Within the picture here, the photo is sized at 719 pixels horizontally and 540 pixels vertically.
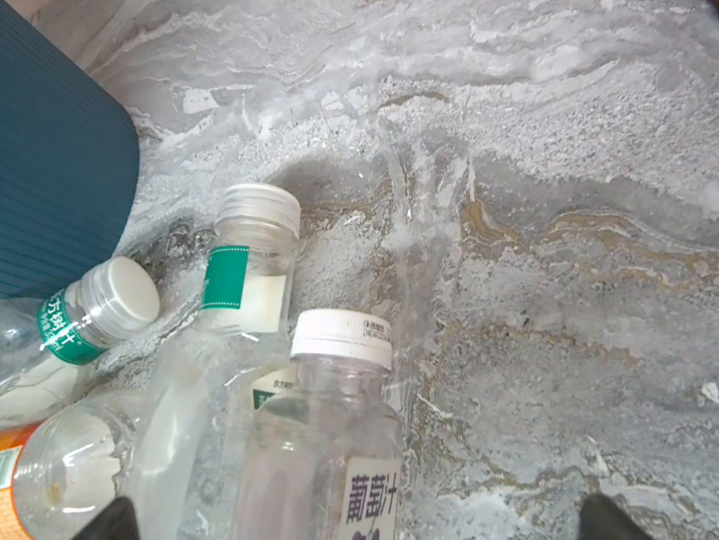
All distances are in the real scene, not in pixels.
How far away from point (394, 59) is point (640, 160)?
140 millimetres

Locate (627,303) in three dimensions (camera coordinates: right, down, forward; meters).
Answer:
(0.106, 0.012, 0.196)

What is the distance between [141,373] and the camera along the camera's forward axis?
28.6cm

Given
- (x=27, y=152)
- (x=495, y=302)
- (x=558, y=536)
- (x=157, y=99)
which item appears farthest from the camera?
(x=157, y=99)

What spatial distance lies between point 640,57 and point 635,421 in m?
0.150

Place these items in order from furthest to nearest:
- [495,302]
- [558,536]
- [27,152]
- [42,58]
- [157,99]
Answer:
[157,99] > [42,58] > [27,152] > [495,302] > [558,536]

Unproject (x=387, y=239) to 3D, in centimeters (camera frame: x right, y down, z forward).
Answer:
(1.3, -1.5, 24.7)

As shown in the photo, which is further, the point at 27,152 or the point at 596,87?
the point at 27,152

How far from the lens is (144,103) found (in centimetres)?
36.2

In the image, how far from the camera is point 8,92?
257mm

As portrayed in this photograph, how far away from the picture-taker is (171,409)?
19.8 cm

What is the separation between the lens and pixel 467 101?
0.824 ft

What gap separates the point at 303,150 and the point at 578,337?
0.572 ft

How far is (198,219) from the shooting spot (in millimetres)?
304

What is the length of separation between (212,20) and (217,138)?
0.338 ft

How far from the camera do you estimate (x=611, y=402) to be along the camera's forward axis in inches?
7.43

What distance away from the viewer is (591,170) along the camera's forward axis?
8.50 inches

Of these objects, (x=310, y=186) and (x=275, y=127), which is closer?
(x=310, y=186)

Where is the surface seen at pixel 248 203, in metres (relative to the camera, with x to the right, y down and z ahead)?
(-0.052, -0.029, 0.227)

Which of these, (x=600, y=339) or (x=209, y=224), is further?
(x=209, y=224)

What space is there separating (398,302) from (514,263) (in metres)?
0.056

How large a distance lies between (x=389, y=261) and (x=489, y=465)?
3.76 inches

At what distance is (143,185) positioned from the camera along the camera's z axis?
33.4 cm
